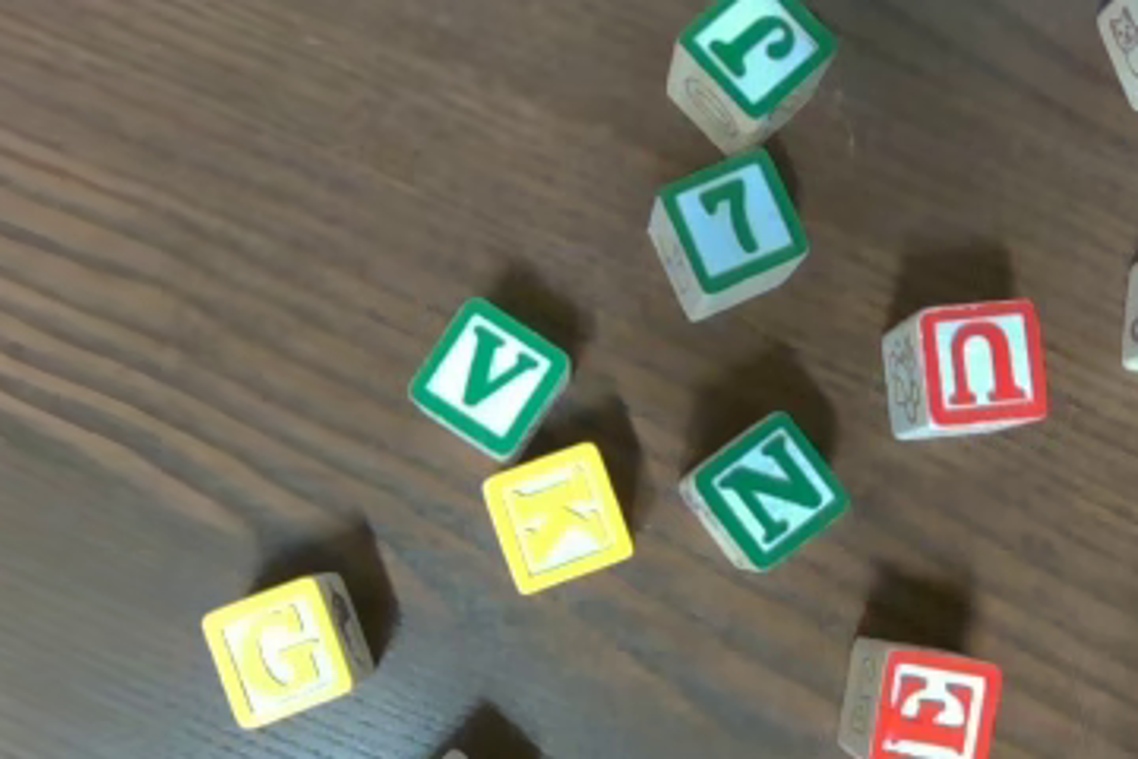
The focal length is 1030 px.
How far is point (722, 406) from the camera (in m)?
0.28
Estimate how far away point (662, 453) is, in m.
0.28
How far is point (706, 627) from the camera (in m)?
0.28
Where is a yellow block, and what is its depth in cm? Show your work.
Pixel: (554, 513)
Opposite edges: (537, 463), (578, 576)
Apparent span = sqrt((578 - 537)^2 + (576 - 463)^2) = 120 px
Actual span: about 2.9 cm
Distance = focal length * actual span / apparent span = 1030 * 2.9 / 120 = 24.9 cm
